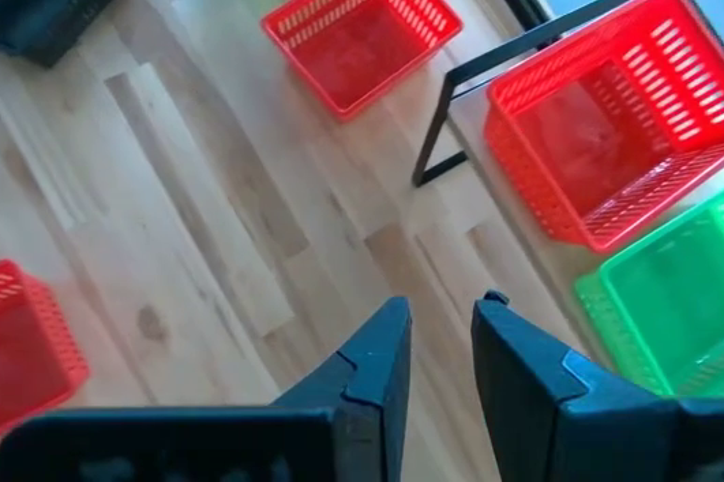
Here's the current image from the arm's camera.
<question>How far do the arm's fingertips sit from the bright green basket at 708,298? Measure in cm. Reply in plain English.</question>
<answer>Around 28.8 cm, I'd say.</answer>
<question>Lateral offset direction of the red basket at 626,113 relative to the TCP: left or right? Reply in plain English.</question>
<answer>It's right for the red basket at 626,113.</answer>
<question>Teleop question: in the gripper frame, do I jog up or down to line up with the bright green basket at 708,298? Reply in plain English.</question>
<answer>Go down.</answer>
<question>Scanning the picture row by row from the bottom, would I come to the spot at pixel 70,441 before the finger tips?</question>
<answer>Yes.</answer>
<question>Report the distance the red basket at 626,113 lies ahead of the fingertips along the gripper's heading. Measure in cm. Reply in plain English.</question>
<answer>Approximately 23.9 cm.</answer>
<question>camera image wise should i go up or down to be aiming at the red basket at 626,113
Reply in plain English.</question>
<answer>Up.</answer>
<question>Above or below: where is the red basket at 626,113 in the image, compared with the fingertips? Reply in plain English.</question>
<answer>The red basket at 626,113 appears above the fingertips in the image.</answer>
